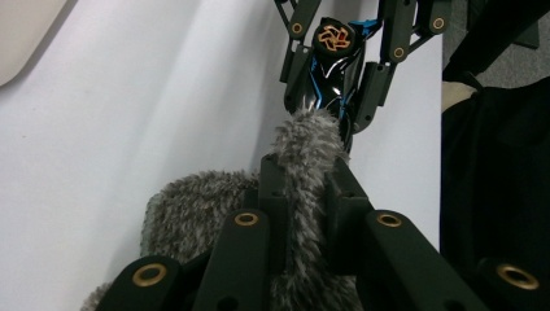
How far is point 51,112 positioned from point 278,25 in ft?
0.58

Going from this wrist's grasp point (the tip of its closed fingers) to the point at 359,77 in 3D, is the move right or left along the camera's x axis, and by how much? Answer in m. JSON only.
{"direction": "right", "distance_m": 0.037}

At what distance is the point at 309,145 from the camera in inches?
3.53

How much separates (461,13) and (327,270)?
143.2 cm

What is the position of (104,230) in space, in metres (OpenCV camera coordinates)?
(-0.104, 0.045, 0.171)

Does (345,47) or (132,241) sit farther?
(132,241)

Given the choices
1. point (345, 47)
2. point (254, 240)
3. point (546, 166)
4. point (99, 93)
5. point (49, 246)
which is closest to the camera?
point (254, 240)

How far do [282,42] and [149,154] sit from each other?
13.1 cm

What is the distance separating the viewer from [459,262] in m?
0.25

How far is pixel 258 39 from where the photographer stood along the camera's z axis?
221 millimetres

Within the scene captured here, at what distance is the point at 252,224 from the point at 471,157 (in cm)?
29.3

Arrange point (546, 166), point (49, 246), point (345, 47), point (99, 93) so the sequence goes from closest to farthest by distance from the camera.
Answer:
1. point (345, 47)
2. point (49, 246)
3. point (99, 93)
4. point (546, 166)

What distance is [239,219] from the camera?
0.07 m

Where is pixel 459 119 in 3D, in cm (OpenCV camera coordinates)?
(21.3, -4.1, 32.3)

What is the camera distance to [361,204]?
0.246 ft

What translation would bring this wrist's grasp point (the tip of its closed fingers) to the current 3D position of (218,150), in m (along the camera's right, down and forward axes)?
(-0.048, -0.011, 0.078)

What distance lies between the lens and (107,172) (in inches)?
7.11

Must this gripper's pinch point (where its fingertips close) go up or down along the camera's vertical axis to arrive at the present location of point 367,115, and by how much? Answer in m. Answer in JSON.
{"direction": "up", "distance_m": 0.030}

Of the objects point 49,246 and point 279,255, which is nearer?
point 279,255

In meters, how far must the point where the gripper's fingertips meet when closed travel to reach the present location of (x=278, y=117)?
0.10

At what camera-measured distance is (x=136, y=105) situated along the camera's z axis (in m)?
0.20

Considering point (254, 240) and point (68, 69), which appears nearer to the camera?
point (254, 240)

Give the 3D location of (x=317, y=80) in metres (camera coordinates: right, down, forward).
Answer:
(0.020, -0.035, 0.133)

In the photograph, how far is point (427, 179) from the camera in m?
0.20

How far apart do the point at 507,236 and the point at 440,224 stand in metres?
0.05

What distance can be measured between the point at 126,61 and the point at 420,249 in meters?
0.22

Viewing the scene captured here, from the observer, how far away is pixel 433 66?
0.23 metres
